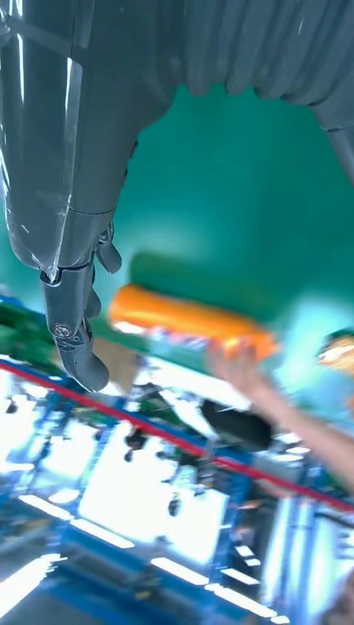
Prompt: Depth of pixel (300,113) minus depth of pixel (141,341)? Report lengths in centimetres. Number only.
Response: -61.7

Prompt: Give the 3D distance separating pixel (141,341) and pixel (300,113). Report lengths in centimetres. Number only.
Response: 67.9

